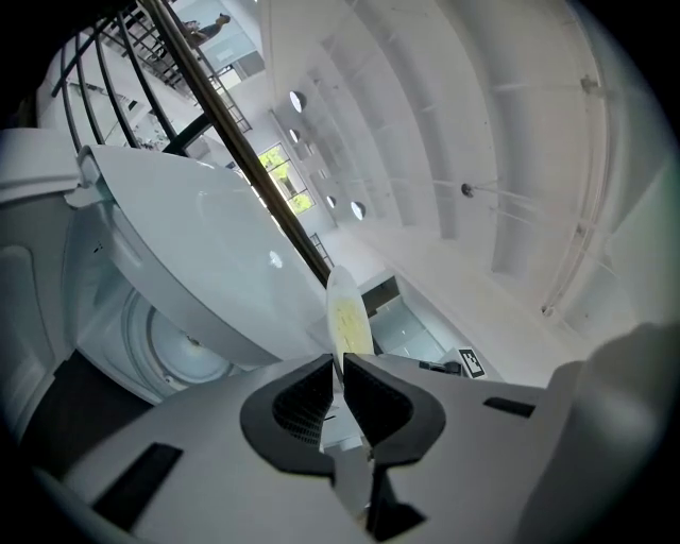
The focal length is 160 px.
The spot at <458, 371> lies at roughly 18.6 cm from the camera.
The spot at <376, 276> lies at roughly 439.5 cm from the camera.
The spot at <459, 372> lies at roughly 18.4 cm from the camera.
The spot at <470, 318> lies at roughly 225.8 cm from the camera.
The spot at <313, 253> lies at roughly 77.5 cm from the camera.
